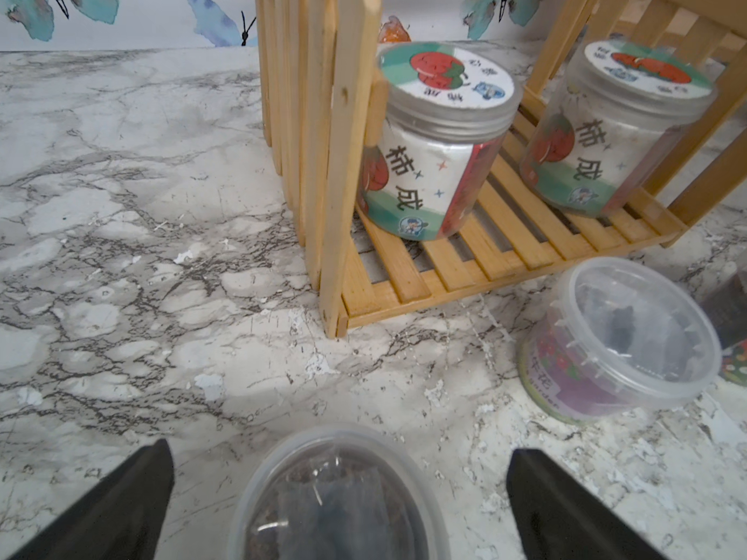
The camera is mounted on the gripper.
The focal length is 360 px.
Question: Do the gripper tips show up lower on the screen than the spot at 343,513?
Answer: No.

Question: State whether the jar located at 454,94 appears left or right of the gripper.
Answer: Confirmed: right.

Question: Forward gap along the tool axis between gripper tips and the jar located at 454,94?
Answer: 13.9 centimeters or so.

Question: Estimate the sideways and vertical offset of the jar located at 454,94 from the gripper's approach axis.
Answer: Shift 5.9 centimeters right and 7.4 centimeters up.

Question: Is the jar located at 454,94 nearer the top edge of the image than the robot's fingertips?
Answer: Yes.

